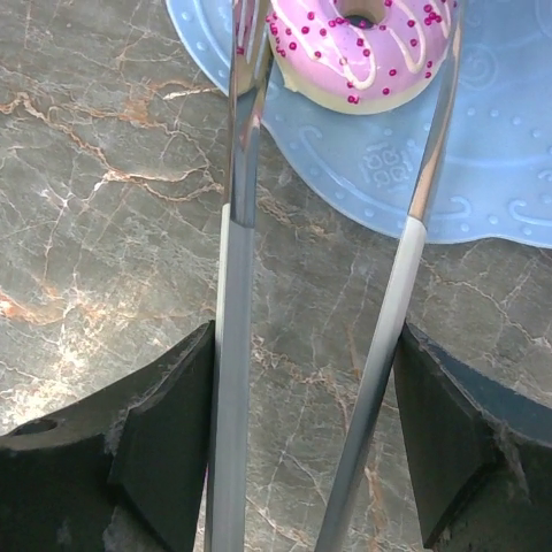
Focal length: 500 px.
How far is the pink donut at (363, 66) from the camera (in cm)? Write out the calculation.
True span ≈ 5.9 cm
Opposite edges: (275, 57), (443, 57)
Span in pixels = 443 - 275 = 168 px
Distance = focal length · true span / span in pixels = 500 · 5.9 / 168 = 17.6 cm
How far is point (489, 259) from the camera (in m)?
0.202
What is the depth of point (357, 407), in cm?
18.0
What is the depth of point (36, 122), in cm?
19.7
